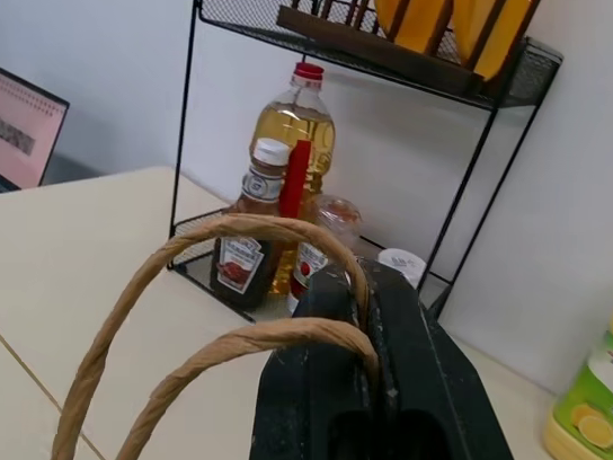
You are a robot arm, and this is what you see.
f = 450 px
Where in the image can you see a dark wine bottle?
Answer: Not in frame
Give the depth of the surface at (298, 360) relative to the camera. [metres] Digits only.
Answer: 0.065
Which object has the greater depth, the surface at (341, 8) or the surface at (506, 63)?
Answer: surface at (341, 8)
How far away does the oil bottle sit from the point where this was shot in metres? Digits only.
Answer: 0.464
